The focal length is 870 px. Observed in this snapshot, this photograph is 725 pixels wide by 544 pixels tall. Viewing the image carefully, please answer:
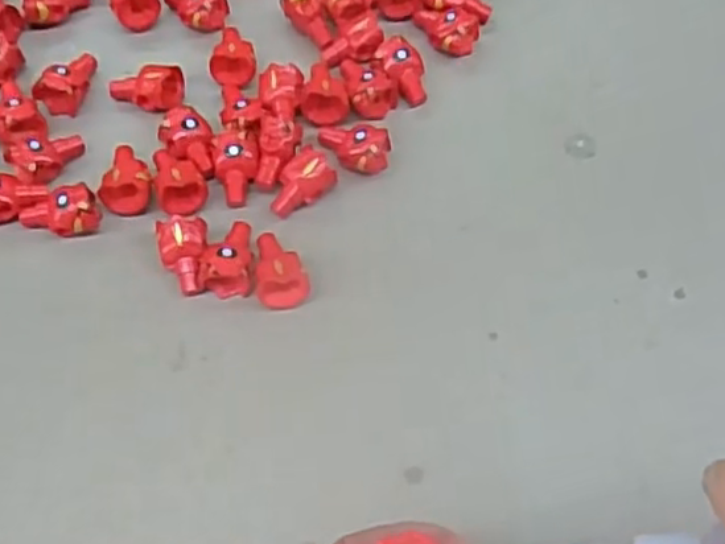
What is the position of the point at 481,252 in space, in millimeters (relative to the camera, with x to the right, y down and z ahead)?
(40, -6, 296)

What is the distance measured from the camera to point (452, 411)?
10.69 inches

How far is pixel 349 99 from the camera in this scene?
312 millimetres

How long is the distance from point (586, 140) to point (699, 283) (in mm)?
63

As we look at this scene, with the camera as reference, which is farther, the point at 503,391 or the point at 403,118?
the point at 403,118

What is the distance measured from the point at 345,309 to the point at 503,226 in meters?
0.063

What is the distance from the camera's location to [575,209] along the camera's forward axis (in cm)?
30.4

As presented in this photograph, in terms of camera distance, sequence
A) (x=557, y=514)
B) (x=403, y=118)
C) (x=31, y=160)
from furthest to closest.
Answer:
(x=403, y=118)
(x=31, y=160)
(x=557, y=514)

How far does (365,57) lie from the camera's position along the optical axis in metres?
0.325

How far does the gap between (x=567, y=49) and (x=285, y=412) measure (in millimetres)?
176

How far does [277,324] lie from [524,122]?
11.8 centimetres

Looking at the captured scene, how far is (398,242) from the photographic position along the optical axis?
29.7 cm

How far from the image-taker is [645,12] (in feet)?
1.125

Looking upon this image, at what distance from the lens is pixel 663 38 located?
1.099 feet

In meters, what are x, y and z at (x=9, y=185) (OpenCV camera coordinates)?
(-0.118, -0.029, 0.286)

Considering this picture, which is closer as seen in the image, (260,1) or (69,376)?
(69,376)

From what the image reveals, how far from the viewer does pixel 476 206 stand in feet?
0.994

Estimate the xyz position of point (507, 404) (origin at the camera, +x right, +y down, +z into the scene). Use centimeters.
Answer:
(4.5, 4.1, 27.2)

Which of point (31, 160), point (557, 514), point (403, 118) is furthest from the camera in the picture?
point (403, 118)

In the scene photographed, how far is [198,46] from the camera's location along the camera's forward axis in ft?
1.102

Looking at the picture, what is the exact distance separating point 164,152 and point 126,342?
0.071 meters

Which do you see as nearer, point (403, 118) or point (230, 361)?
point (230, 361)
